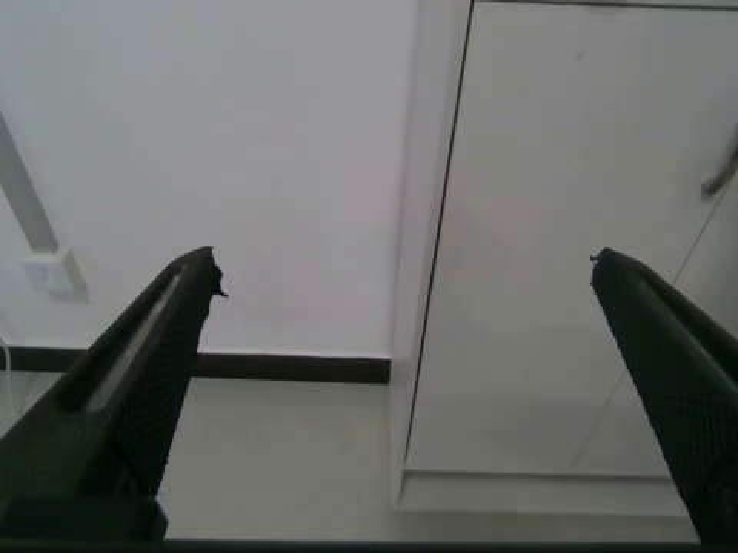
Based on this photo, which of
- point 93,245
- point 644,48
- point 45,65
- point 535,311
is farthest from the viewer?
point 93,245

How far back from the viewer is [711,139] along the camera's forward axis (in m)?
0.363

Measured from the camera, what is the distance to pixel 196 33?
54.0 centimetres

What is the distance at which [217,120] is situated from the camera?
0.596 meters

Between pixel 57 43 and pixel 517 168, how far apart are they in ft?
1.673

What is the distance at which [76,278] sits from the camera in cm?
72.5

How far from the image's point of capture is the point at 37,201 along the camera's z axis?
65.4 centimetres

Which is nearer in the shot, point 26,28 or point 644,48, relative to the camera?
point 644,48

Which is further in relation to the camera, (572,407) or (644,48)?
(572,407)

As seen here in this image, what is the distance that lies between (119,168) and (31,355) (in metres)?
0.407

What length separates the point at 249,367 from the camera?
33.07 inches

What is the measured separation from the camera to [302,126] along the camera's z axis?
603 mm

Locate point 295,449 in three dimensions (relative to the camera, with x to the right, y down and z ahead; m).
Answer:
(-0.115, 0.269, 0.775)

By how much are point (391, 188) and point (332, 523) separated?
0.472m

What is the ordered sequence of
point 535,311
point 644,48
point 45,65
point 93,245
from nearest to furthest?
point 644,48 → point 535,311 → point 45,65 → point 93,245

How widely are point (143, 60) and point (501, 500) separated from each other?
29.03 inches

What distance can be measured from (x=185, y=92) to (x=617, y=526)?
0.826m

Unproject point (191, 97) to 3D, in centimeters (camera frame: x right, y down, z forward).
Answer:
(-20.6, -20.6, 58.0)

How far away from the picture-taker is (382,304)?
0.770m

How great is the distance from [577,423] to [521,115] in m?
0.385

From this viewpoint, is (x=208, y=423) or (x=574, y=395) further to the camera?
(x=208, y=423)

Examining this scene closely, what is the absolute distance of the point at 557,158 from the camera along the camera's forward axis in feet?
1.202

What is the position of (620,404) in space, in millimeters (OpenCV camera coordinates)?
(277, 142, 553)
